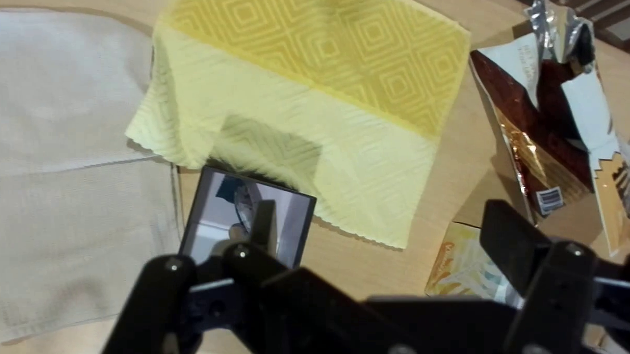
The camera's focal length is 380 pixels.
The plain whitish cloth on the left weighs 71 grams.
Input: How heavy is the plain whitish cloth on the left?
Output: It weighs 71 grams.
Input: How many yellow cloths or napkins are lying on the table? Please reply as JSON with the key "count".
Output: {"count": 1}
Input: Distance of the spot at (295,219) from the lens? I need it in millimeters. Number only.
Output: 472
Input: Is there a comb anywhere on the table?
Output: No, there isn't.
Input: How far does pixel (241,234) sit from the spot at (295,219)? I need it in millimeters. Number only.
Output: 72
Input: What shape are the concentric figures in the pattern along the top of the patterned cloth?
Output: They are diamond-shaped.
